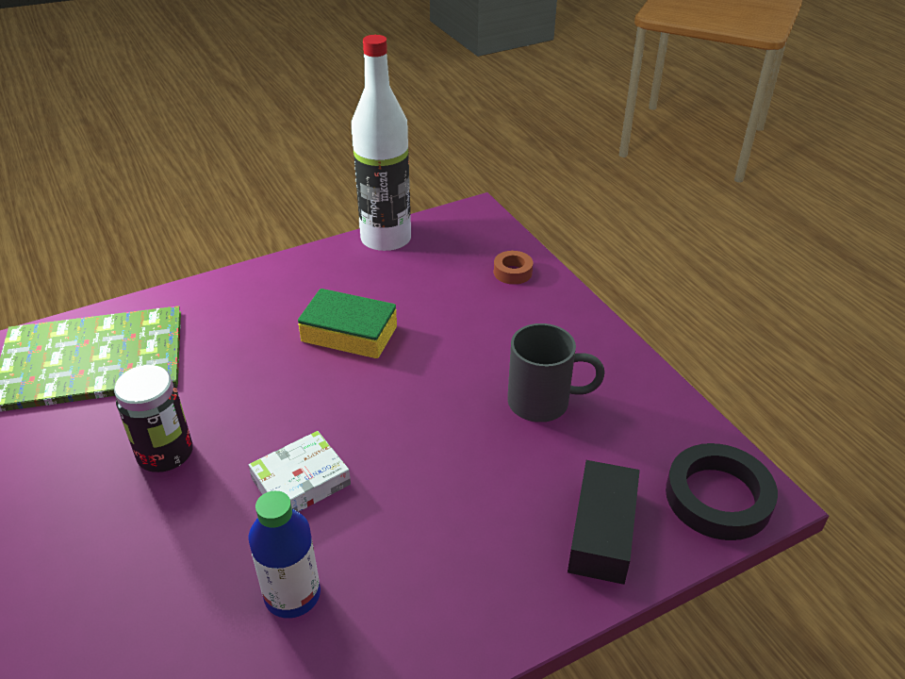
the sponge at 348,322 distance from viewpoint: 1083 mm
distance between the mug at 545,382 and the sponge at 348,322: 272 mm
depth difference (the spot at pixel 23,365 farther than the bottle at 284,556): 309 mm
Euclidean distance the bottle at 284,556 to the spot at pixel 23,365: 516 mm
the spot at pixel 593,464 observed depth: 907 mm
